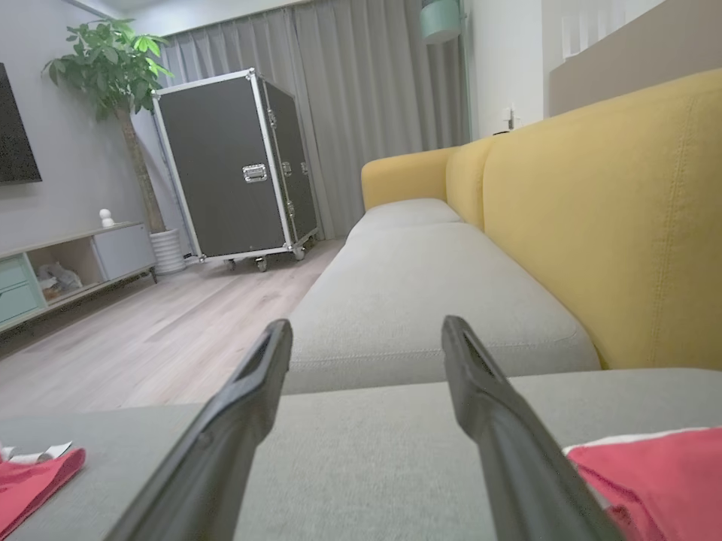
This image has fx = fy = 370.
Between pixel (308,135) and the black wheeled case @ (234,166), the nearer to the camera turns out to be the black wheeled case @ (234,166).
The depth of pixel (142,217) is 3.27 metres.
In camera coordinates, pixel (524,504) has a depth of 0.06 metres.
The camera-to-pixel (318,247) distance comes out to 3.26 metres.
